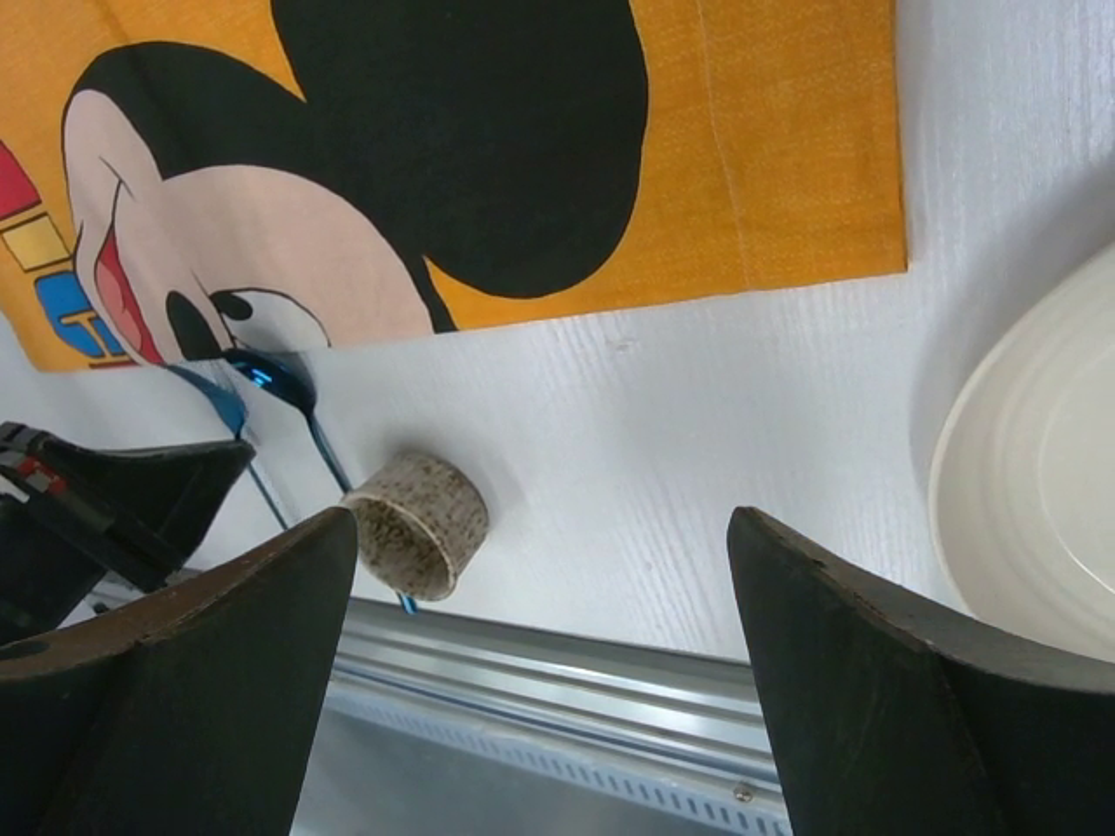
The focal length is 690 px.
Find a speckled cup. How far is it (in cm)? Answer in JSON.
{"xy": [420, 512], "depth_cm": 31.8}
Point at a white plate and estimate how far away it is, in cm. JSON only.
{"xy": [1023, 462], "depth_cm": 20.9}
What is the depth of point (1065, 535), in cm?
21.7
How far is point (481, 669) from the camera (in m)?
0.450
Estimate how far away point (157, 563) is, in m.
0.338
